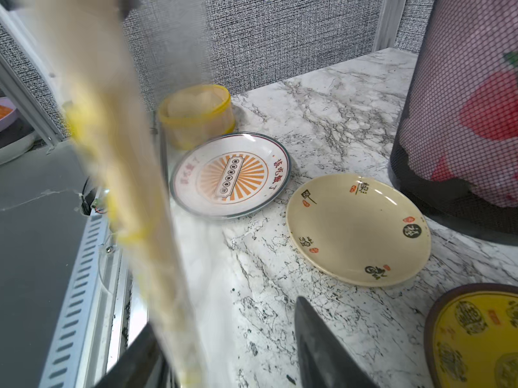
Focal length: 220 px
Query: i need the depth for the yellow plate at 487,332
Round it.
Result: It's roughly 7 in from the lens.
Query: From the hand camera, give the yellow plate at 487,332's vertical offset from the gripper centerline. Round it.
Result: 4 in down.
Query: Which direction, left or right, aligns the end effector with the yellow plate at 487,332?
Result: It's right for the yellow plate at 487,332.
